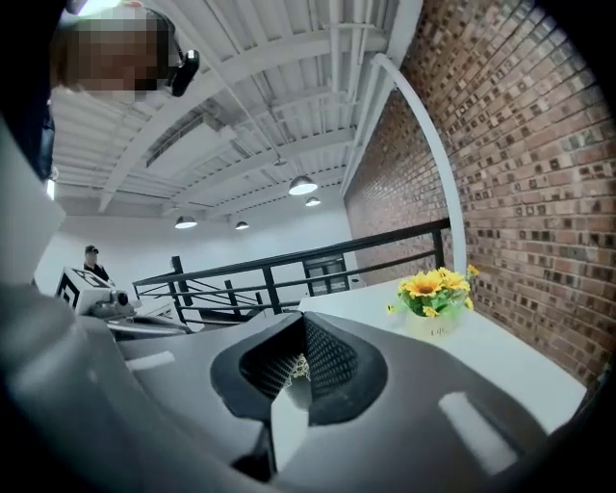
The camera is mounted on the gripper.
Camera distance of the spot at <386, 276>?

Roughly 2.62 m.

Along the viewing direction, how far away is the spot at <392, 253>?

Roughly 2.18 m.

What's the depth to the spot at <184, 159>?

Roughly 1.58 m.

